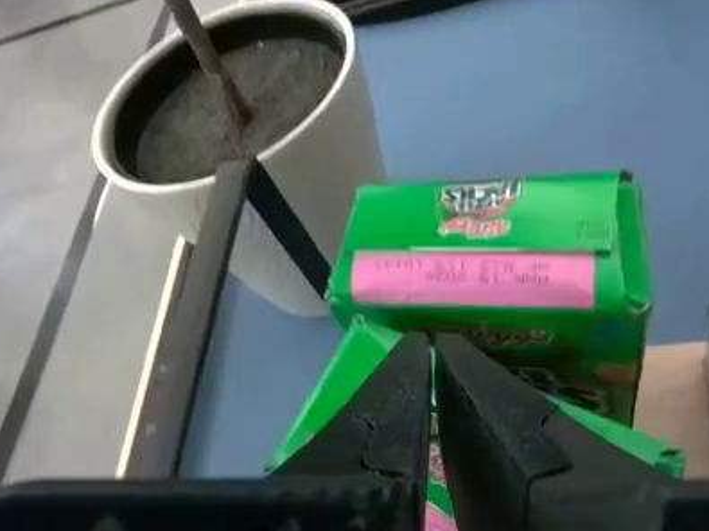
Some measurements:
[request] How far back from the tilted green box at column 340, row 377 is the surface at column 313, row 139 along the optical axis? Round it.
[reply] 10 cm
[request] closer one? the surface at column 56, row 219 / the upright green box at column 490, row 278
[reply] the upright green box at column 490, row 278
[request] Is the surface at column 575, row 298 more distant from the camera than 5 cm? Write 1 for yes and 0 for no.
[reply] 1
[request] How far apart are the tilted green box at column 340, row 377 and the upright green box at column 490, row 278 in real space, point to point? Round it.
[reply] 4 cm
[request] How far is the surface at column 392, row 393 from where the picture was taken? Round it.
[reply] 8 cm
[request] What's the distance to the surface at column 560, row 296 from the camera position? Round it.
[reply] 12 cm
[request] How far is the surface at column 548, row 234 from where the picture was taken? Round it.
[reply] 12 cm
